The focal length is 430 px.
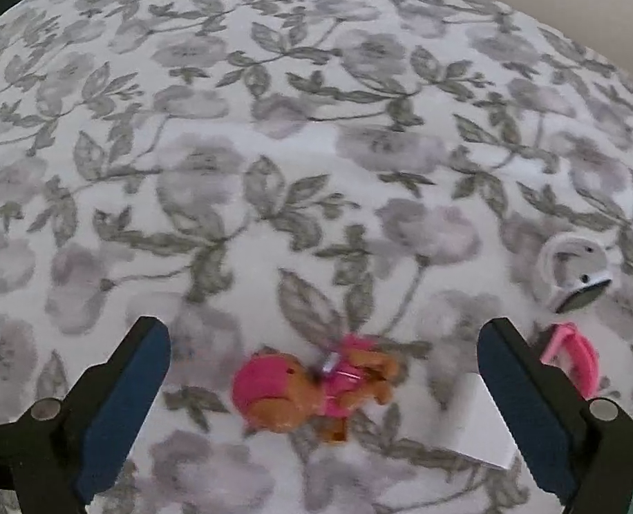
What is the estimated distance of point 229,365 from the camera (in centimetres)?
22.2

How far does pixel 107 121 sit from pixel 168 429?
239 millimetres

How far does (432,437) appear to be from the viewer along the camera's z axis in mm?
205

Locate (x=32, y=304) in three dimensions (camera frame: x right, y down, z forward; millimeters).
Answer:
(-186, 36, 233)

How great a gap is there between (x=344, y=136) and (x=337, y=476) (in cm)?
21.1

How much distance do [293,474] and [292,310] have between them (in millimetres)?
91

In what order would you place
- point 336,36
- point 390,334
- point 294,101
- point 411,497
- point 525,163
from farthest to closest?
point 336,36 → point 294,101 → point 525,163 → point 390,334 → point 411,497

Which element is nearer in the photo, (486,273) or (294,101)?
(486,273)

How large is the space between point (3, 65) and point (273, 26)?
0.318 metres

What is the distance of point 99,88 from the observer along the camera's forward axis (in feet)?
1.053

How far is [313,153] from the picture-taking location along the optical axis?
27.9 centimetres

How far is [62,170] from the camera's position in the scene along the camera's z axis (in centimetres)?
28.0

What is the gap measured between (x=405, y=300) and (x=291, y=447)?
103 millimetres

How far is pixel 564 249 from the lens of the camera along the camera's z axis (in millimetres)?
245

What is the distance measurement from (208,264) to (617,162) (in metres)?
0.311

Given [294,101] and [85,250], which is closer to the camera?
[85,250]

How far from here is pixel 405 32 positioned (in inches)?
13.85

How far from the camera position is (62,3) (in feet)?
1.318

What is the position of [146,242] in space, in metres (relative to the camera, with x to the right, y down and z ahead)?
(-0.108, -0.007, 0.254)

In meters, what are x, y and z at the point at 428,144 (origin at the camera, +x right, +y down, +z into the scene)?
(0.077, -0.076, 0.275)

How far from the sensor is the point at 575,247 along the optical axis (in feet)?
0.796

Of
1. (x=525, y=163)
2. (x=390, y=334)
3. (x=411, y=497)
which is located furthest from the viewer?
(x=525, y=163)
